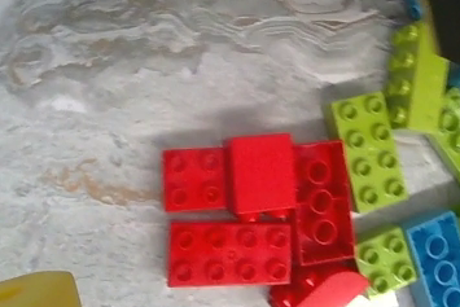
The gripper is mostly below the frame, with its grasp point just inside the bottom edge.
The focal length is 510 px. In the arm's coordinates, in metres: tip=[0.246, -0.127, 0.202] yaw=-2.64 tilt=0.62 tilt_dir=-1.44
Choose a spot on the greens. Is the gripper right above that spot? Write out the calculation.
Greens: pixel (372, 149)
Where the gripper would land: (202, 219)
Gap right in the picture ≈ 0.093 m
Gap up in the picture ≈ 0.037 m
Picture right, in the arm's axes = (cos(yaw), sin(yaw)) = (cos(-2.64), sin(-2.64)) = (-0.877, -0.481)
Picture up, in the arm's axes = (-sin(yaw), cos(yaw)) = (0.481, -0.877)
Move = gap right · picture right + gap up · picture up = 0.093 · (-0.877, -0.481) + 0.037 · (0.481, -0.877) = (-0.064, -0.077) m
Target = tip + move = (0.246, -0.127) + (-0.064, -0.077) = (0.182, -0.204) m
Length of the move = √((-0.064)² + (-0.077)²) = 0.100 m
Lined up (within 0.02 m)? 0.100 ≥ 0.02, so no
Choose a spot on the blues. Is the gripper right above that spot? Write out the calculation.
Blues: pixel (450, 271)
Where the gripper would land: (202, 219)
Gap right in the picture ≈ 0.142 m
Gap up in the picture ≈ -0.032 m
Picture right, in the arm's axes = (cos(yaw), sin(yaw)) = (cos(-2.64), sin(-2.64)) = (-0.877, -0.481)
Picture up, in the arm's axes = (-sin(yaw), cos(yaw)) = (0.481, -0.877)
Move = gap right · picture right + gap up · picture up = 0.142 · (-0.877, -0.481) + (-0.032) · (0.481, -0.877) = (-0.140, -0.040) m
Target = tip + move = (0.246, -0.127) + (-0.140, -0.040) = (0.106, -0.167) m
Length of the move = √((-0.140)² + (-0.040)²) = 0.146 m
Lined up (within 0.02 m)? 0.146 ≥ 0.02, so no
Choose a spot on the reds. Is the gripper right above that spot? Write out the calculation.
Reds: pixel (250, 218)
Where the gripper would land: (202, 219)
Gap right in the picture ≈ 0.024 m
Gap up in the picture ≈ 0.000 m
Picture right, in the arm's axes = (cos(yaw), sin(yaw)) = (cos(-2.64), sin(-2.64)) = (-0.877, -0.481)
Picture up, in the arm's axes = (-sin(yaw), cos(yaw)) = (0.481, -0.877)
Move = gap right · picture right + gap up · picture up = 0.024 · (-0.877, -0.481) + 0.000 · (0.481, -0.877) = (-0.021, -0.012) m
Target = tip + move = (0.246, -0.127) + (-0.021, -0.012) = (0.225, -0.139) m
Length of the move = √((-0.021)² + (-0.012)²) = 0.024 m
Lined up (within 0.02 m)? 0.024 ≥ 0.02, so no
